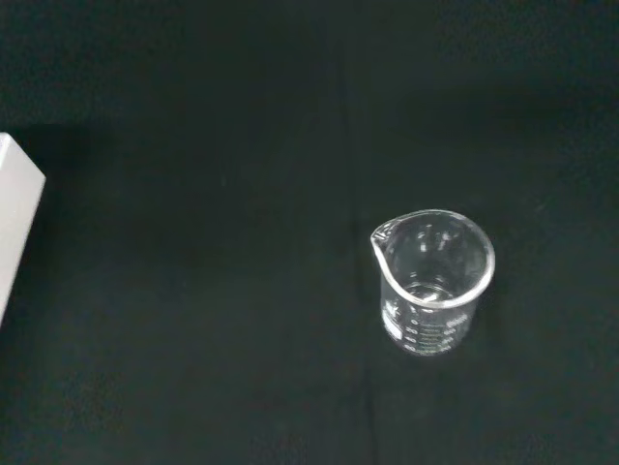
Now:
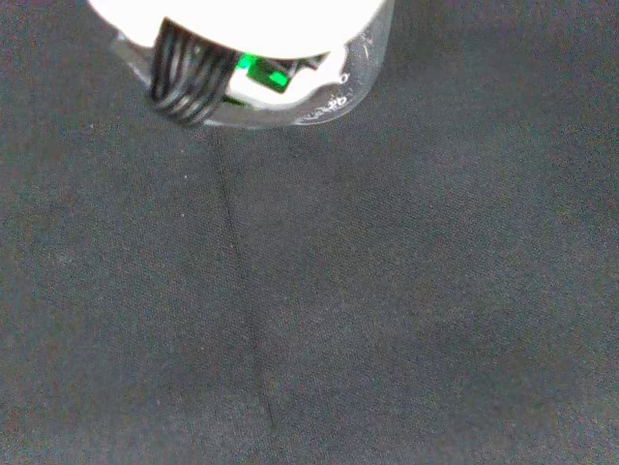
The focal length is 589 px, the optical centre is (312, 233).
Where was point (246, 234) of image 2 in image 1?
[380, 423]
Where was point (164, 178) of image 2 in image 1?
[337, 381]
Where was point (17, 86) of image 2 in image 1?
[265, 316]
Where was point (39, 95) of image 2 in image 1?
[275, 323]
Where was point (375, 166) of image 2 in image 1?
[460, 393]
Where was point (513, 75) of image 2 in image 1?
[550, 349]
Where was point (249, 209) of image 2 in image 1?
[383, 408]
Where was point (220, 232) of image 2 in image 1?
[365, 419]
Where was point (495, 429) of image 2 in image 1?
out of view
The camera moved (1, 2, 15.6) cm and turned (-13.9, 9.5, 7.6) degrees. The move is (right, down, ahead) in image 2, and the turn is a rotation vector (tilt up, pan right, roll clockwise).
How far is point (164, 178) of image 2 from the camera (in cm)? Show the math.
Same point in image 1: (337, 381)
Lens distortion: small
With the camera's turn undone = (337, 381) rotated by (13.9, -9.5, -7.6) degrees = (249, 238)
Disparity in x = 249 - 164 = 85 px
Pixels from centre = 249 - 312 = -63 px
Depth = (focal length * move right - pixels from centre * move ahead) / disparity = (589 * 1 - (-63) * 15.6) / 85 = (589 - (-982.8)) / 85 = 1571.8 / 85 = 18.5 cm
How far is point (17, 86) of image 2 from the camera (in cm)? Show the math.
Same point in image 1: (265, 316)
Lens distortion: small
With the camera's turn undone = (265, 316) rotated by (13.9, -9.5, -7.6) degrees = (167, 185)
Disparity in x = 167 - 17 = 150 px
Pixels from centre = 167 - 312 = -145 px
Depth = (focal length * move right - pixels from centre * move ahead) / disparity = (589 * 1 - (-145) * 15.6) / 150 = (589 - (-2262)) / 150 = 2851 / 150 = 19.0 cm
